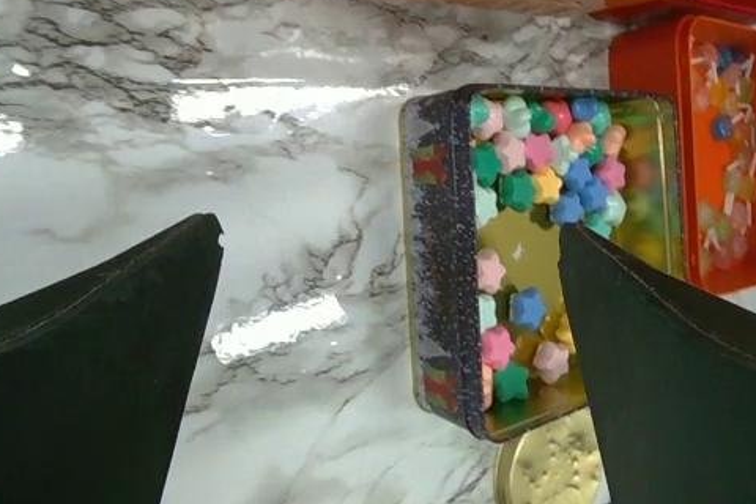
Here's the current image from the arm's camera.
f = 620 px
For alignment with the orange tray at [649, 59], is a rightward move of the end effector required? Yes.
Robot, how far forward along the tool axis is the orange tray at [649, 59] from your fingertips (meters)? Number only. 0.230
